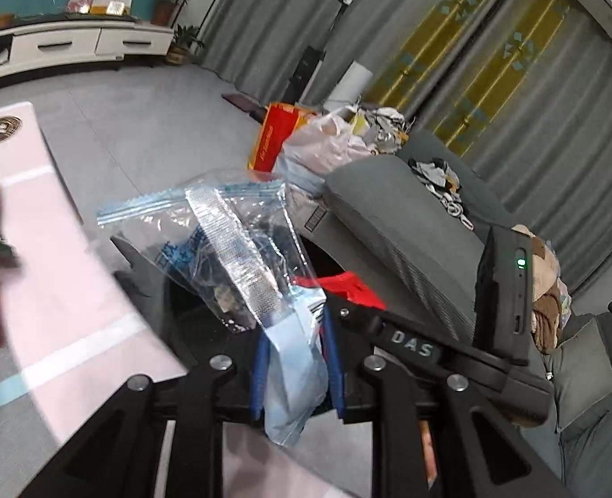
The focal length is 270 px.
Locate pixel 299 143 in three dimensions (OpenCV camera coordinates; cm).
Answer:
(-2.1, -37.6, 92.8)

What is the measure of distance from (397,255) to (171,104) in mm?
1456

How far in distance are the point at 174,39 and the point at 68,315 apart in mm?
2410

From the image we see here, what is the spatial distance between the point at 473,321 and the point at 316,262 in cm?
52.4

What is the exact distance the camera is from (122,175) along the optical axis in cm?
78.4

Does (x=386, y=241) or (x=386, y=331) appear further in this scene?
(x=386, y=241)

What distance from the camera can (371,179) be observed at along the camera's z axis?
2.471ft

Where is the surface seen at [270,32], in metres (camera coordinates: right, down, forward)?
(-0.268, -1.721, 1.671)

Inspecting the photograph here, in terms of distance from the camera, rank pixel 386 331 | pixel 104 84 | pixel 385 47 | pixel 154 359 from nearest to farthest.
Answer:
pixel 386 331 → pixel 154 359 → pixel 104 84 → pixel 385 47

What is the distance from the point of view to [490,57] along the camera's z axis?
1.10 metres

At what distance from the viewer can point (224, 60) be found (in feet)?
6.38

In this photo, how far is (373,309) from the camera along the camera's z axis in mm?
133

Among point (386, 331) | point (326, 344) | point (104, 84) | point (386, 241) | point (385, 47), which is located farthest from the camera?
point (385, 47)

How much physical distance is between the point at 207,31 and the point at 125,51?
970 millimetres

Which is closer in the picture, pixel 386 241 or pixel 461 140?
pixel 386 241

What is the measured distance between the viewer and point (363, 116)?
44.92 inches

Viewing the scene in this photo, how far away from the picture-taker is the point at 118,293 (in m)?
0.18

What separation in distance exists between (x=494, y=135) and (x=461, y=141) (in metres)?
0.24

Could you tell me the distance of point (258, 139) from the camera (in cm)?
111.3

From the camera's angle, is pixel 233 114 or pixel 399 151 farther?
pixel 233 114

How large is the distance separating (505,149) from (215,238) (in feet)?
6.31

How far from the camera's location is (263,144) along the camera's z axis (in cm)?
110.0

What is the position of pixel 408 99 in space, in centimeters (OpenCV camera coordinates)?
(67.6, -95.8, 149.4)
